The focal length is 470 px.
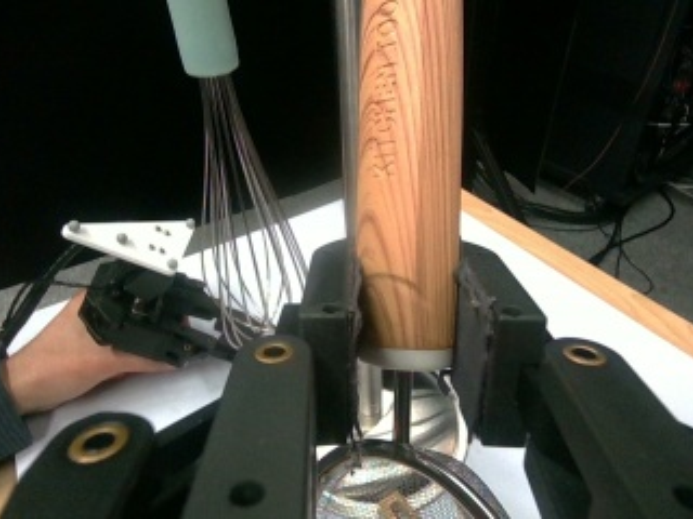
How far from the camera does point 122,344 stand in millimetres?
340

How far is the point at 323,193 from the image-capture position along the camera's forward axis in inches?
64.47

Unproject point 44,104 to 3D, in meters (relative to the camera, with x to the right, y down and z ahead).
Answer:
(-0.667, -0.343, 1.045)

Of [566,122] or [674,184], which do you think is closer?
[566,122]

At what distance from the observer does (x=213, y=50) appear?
0.18 meters

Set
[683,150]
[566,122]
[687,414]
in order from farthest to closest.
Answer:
1. [683,150]
2. [566,122]
3. [687,414]

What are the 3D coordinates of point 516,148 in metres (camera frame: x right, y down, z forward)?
(0.572, -0.374, 1.566)

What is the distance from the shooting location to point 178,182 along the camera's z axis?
4.322 ft

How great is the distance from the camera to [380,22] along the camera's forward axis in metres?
0.10

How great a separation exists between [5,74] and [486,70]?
4.017 ft

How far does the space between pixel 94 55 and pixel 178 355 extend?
966mm

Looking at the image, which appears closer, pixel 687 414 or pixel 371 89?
pixel 371 89

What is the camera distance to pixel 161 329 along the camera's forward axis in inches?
13.81

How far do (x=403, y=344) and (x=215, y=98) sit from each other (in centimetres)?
14.1

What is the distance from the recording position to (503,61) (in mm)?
1450

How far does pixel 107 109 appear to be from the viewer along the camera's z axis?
111.8 centimetres

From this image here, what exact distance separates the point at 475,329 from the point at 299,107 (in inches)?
57.77
